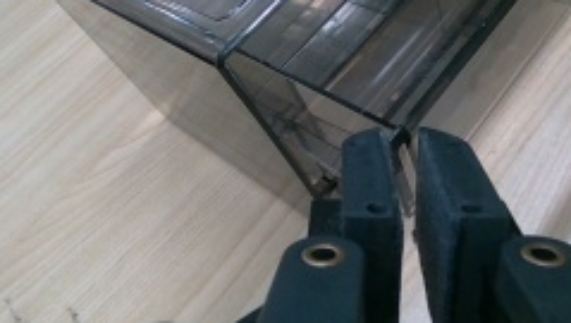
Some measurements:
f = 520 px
[request] what depth is pixel (94, 314) at
In cm, please.
[reply] About 23.1 cm
[request] what depth is pixel (512, 137) at
In cm, please.
[reply] About 20.0 cm
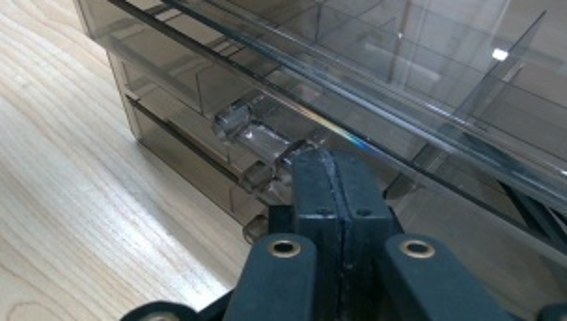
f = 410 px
[request] what depth is pixel (49, 198) at
In cm, please.
[reply] About 20.8 cm
[request] what depth is pixel (338, 249) at
In cm, please.
[reply] About 7.8 cm
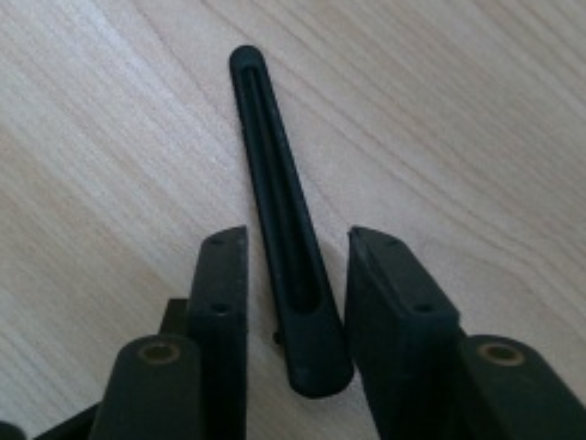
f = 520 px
[request] what depth is pixel (173, 343) at
In cm, please.
[reply] About 7.0 cm
[request] what depth is pixel (223, 39) at
In cm, please.
[reply] About 12.3 cm
